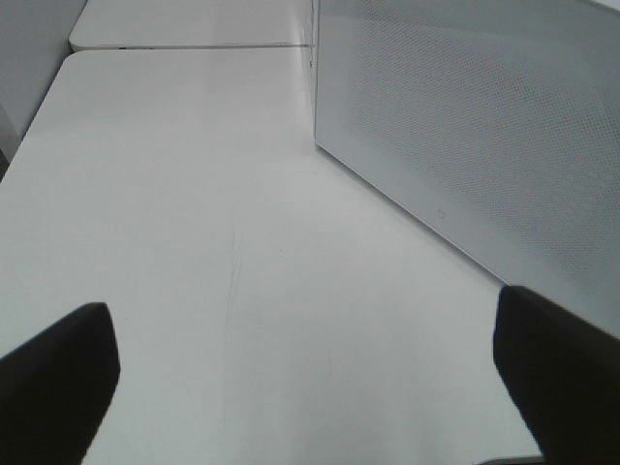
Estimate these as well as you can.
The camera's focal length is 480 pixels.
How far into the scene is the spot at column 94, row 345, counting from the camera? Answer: I'd estimate 10.9 centimeters.
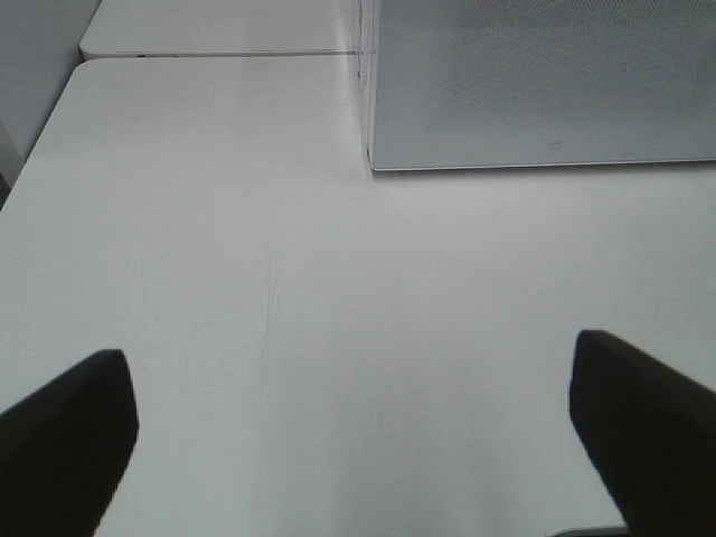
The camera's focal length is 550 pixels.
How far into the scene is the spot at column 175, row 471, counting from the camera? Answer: I'd estimate 35.6 centimeters.
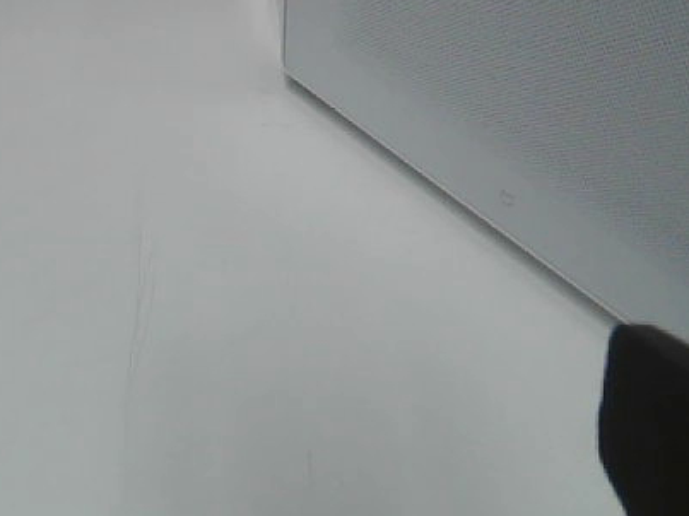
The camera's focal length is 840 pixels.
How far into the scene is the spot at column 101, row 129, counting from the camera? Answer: I'd estimate 50.9 centimeters.
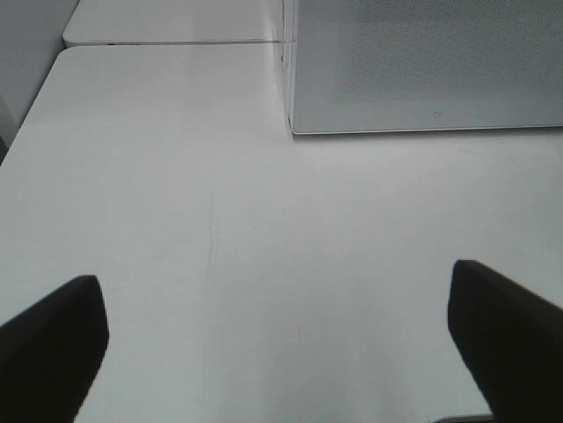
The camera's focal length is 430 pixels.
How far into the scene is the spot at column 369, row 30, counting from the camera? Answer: I'd estimate 43.7 centimeters.
